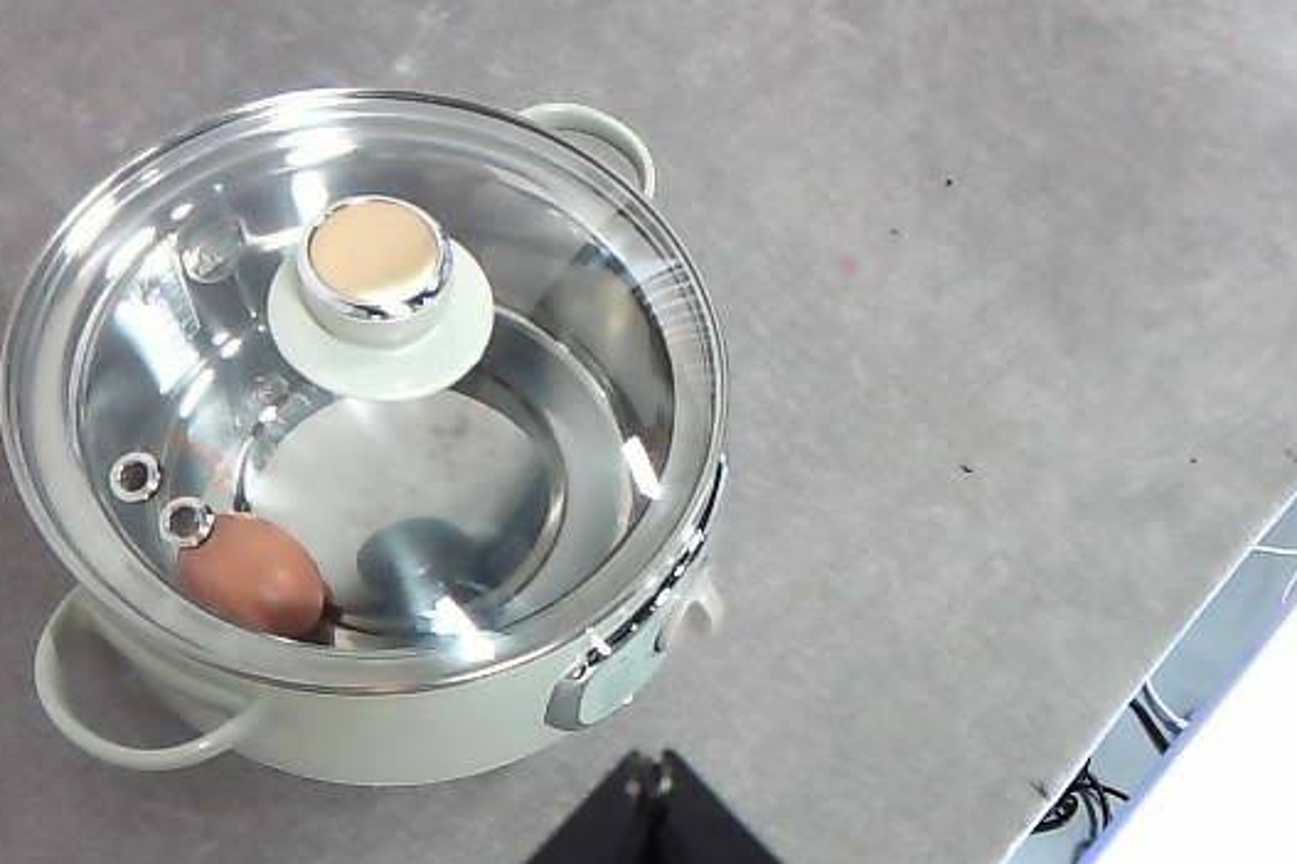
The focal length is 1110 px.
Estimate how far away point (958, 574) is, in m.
0.534
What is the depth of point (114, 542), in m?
0.350
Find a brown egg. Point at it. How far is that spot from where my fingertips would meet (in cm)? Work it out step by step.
Where the fingertips would meet: pixel (650, 788), depth ~ 13.3 cm
Brown egg: pixel (252, 579), depth ~ 39.0 cm
Ahead = object depth - fingertip depth = 39.0 - 13.3 = 25.7 cm
Right of the fingertips ~ -13.9 cm
Down from the fingertips ~ -2.1 cm
Straight-line distance = sqrt(ahead**2 + right**2 + down**2) = sqrt(25.7**2 + (-13.9)**2 + (-2.1)**2) = 29.3 cm
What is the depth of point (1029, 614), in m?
0.531
